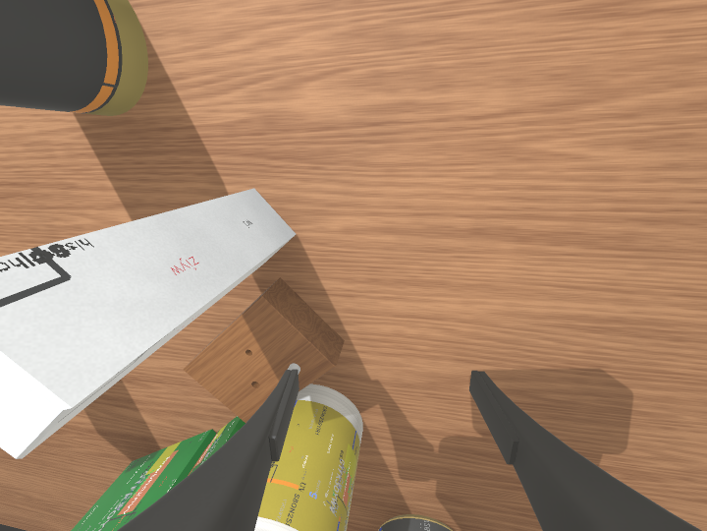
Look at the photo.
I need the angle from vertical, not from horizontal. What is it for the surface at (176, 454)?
Around 0°.
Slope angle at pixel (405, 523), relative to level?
Around 90°.
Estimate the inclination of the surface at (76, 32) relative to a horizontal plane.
Around 90°.
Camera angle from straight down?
Around 24°.
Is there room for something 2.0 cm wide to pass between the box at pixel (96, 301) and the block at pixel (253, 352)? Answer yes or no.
No.
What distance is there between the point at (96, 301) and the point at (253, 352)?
Around 11.4 cm.
